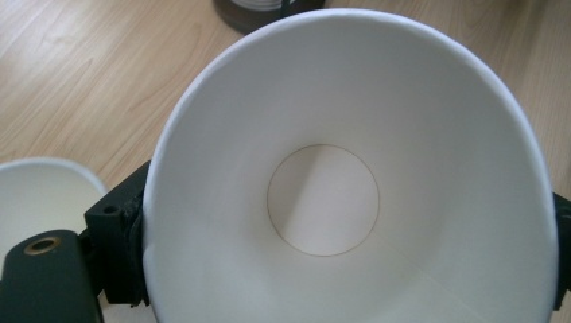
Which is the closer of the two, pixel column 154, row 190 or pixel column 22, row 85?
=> Pixel column 154, row 190
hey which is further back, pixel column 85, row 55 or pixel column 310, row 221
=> Pixel column 85, row 55
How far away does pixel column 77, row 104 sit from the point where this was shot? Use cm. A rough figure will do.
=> 23 cm
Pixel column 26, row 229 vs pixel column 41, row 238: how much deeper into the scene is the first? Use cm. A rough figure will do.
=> 8 cm
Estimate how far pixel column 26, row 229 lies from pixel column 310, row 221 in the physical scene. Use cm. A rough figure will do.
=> 14 cm
